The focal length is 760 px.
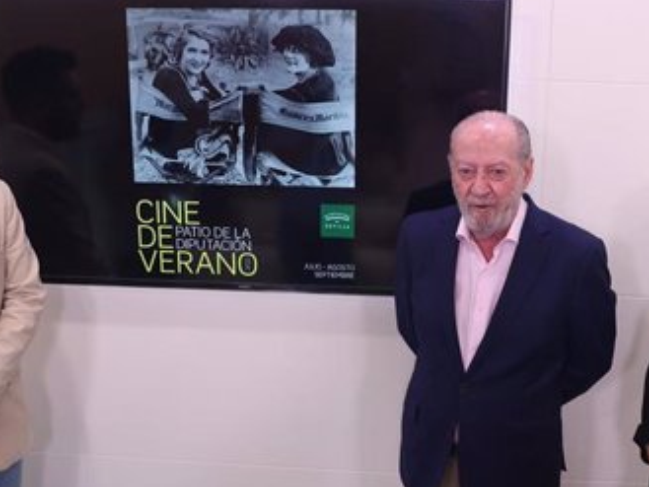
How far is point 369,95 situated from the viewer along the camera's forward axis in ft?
7.37

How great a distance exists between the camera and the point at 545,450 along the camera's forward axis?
198 centimetres

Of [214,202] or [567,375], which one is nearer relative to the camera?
[567,375]

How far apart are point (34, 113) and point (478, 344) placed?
153cm

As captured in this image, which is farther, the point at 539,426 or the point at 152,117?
the point at 152,117

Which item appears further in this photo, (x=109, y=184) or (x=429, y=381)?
(x=109, y=184)

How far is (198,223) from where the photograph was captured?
7.92ft

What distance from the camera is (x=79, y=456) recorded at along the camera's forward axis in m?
2.73

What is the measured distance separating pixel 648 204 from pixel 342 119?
3.17 ft

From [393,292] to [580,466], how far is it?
870mm

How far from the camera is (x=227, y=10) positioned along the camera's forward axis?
226 centimetres

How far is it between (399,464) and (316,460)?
0.36m

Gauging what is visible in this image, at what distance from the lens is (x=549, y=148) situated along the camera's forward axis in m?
2.25

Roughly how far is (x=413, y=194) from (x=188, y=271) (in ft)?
2.47

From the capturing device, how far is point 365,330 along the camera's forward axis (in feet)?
8.08

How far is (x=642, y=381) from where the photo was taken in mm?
2367

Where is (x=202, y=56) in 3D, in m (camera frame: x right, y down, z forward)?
(-0.36, -0.55, 2.30)

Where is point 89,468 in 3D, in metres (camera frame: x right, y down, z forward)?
(-0.82, 0.79, 2.74)

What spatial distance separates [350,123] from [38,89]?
96 centimetres

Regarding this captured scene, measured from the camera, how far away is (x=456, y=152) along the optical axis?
190 centimetres

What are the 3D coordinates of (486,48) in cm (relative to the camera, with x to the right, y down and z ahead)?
(46, -56, 214)
